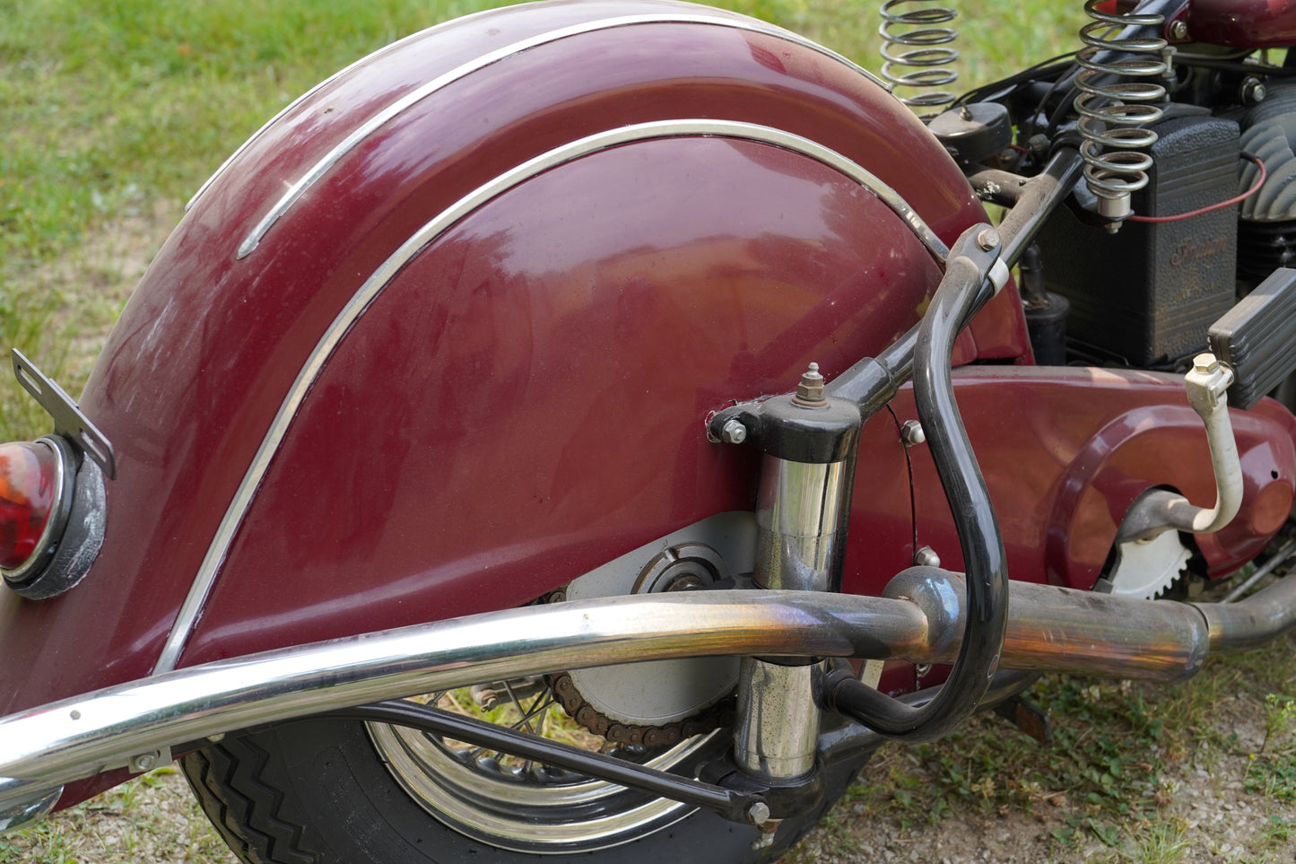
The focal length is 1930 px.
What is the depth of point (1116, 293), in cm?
152.0
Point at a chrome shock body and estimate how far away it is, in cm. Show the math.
Location: (788, 566)
Endpoints: (769, 776), (804, 465)
Span in pixels = √((804 - 769)² + (776 - 465)²) = 313 px
Physical span ≈ 19.9 cm
Distance from the camera = focal length × physical span / span in pixels = 1930 × 19.9 / 313 = 122.7 cm
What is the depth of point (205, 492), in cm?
112.9
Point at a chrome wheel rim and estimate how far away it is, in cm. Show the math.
Location: (527, 784)
Endpoints: (385, 763), (691, 807)
Span in pixels = √((691 - 385)² + (807 - 763)²) = 309 px
Physical span ≈ 22.0 cm
Distance from the camera = focal length × physical span / span in pixels = 1930 × 22.0 / 309 = 137.4 cm
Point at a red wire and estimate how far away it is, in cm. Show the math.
Location: (1213, 205)
Endpoints: (1129, 221), (1265, 175)
Span in pixels = √((1265 - 1129)² + (221 - 175)²) = 144 px
Physical span ≈ 11.2 cm
Distance from the camera = focal length × physical span / span in pixels = 1930 × 11.2 / 144 = 150.1 cm
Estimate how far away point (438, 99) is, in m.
1.18
